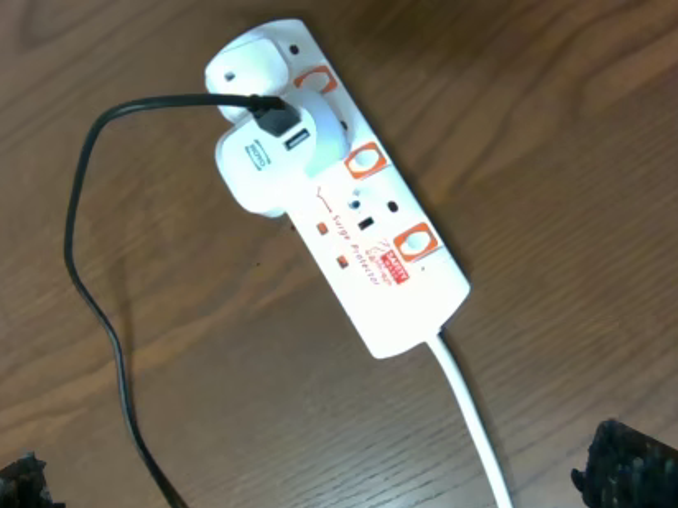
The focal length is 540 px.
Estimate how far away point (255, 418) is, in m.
0.342
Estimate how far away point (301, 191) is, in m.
0.299
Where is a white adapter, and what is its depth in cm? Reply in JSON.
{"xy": [308, 166], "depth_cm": 27.4}
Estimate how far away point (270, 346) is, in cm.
33.9
